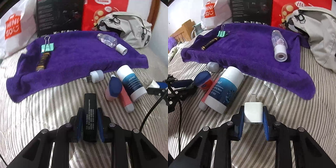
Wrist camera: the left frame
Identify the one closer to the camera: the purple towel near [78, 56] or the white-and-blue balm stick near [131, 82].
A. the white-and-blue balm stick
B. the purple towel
A
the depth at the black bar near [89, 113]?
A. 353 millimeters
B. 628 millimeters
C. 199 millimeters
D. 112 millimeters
D
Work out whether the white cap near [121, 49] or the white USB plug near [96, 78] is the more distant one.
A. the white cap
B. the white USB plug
A
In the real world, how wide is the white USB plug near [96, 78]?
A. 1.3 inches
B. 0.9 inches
B
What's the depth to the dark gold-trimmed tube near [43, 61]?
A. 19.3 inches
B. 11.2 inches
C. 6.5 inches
C
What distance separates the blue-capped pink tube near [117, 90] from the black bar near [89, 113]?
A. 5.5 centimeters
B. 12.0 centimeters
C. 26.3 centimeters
A
